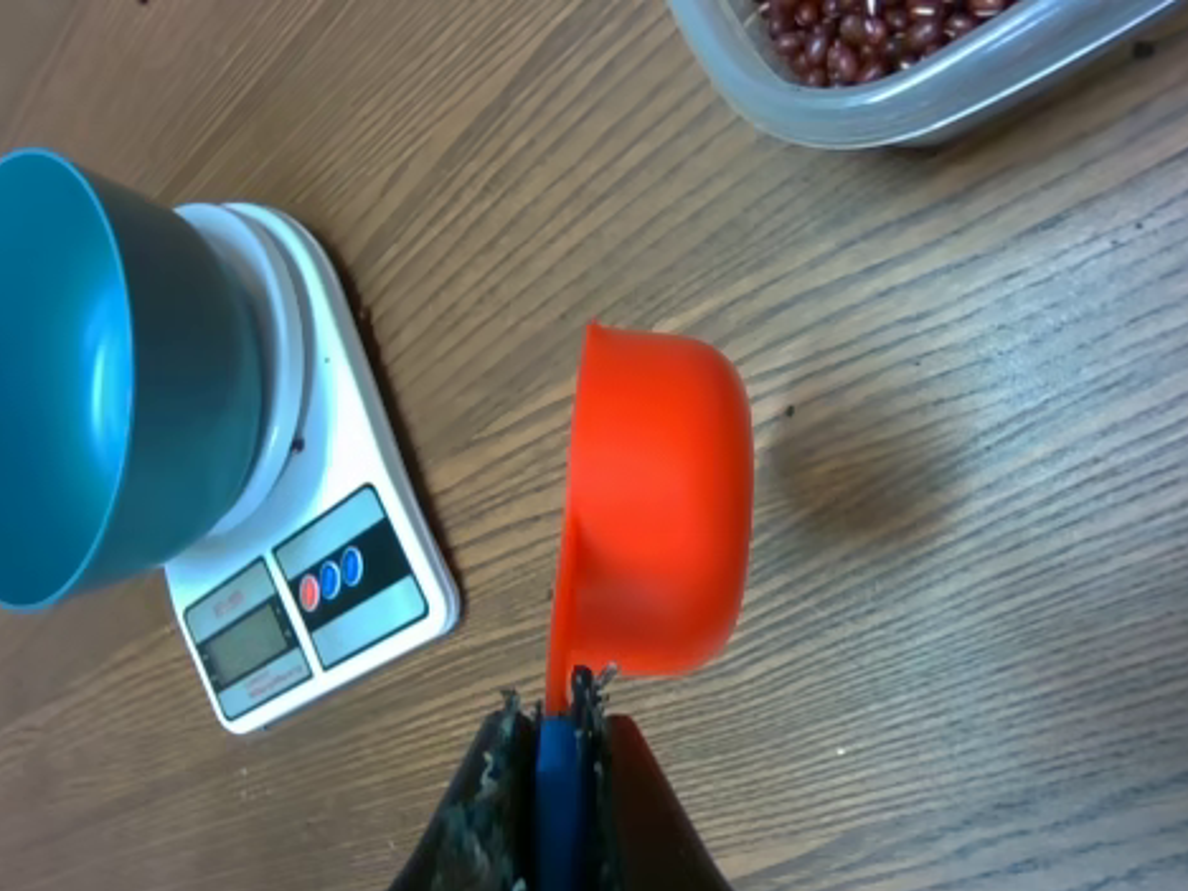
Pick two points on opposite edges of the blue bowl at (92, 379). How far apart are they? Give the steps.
Real span ≈ 13.4 cm
Edge pixels: (92, 176), (92, 585)
Span in pixels = 585 − 176 = 409 px
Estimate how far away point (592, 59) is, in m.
0.29
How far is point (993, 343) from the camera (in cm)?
21.6
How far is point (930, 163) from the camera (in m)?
0.23
